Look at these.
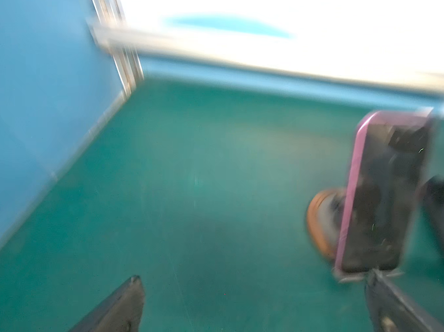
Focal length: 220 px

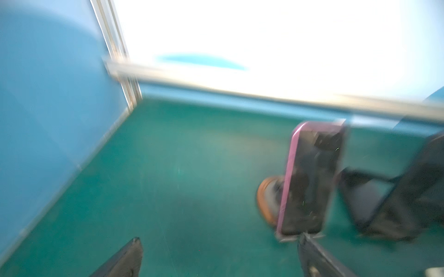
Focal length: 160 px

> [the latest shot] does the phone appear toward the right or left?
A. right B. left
A. right
